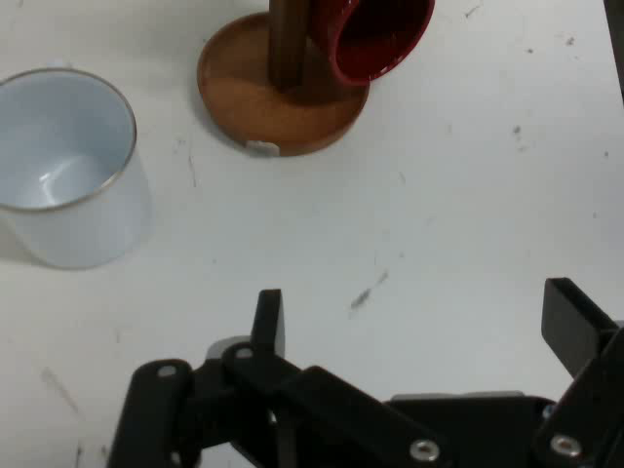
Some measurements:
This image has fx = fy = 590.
Estimate the camera's range to the white mug at x=67, y=175. Measure in inches.

17.9 inches.

farther from camera: point x=416, y=344 or point x=317, y=87?

Point x=317, y=87.

Guess how far point x=37, y=277 is from the lens. Measure in inches.

17.0 inches.

Which is nearer in depth, point x=288, y=175 or point x=602, y=88?

Point x=288, y=175.

How far do you reckon the white mug at x=67, y=175 is from point x=37, y=277 in inches?

3.2 inches.

distance camera point x=371, y=54
Measure in inches.

19.1 inches.

Find the real distance, not the image one, between point x=371, y=54 and point x=416, y=344. Measure in inches.

9.3 inches.

